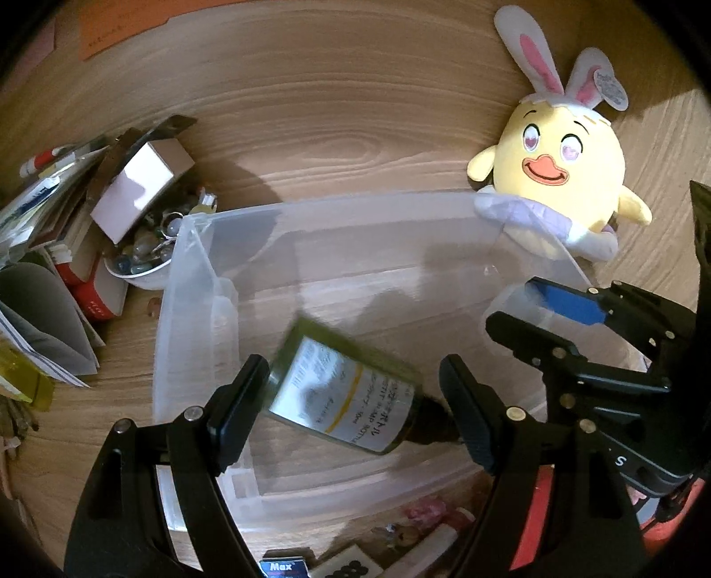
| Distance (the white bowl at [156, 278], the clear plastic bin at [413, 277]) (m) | 0.203 |
